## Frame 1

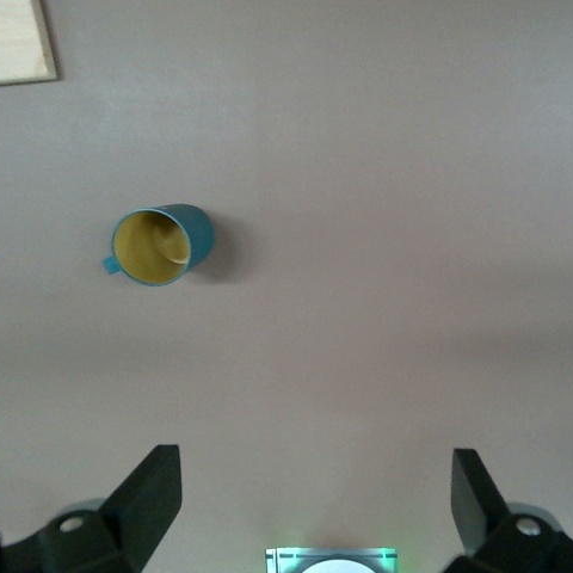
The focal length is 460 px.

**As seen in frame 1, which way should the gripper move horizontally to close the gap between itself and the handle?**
left

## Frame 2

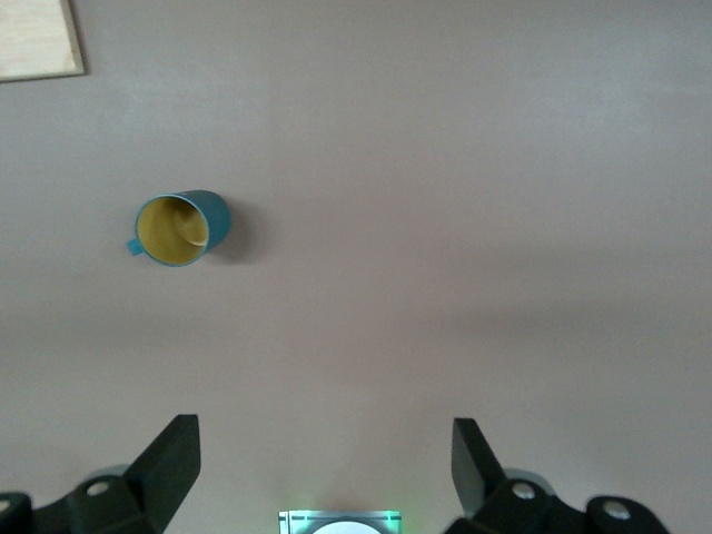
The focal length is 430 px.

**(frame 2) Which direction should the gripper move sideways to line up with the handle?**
left

